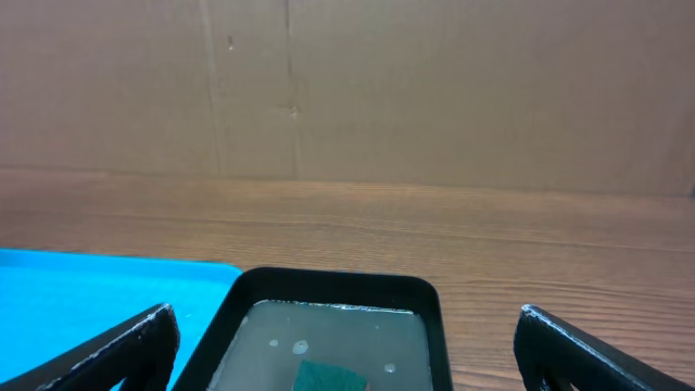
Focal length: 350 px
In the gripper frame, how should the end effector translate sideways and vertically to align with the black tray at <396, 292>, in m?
0.049 m to the right, 0.156 m down.

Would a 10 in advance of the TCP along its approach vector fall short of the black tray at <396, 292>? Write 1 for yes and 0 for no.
0

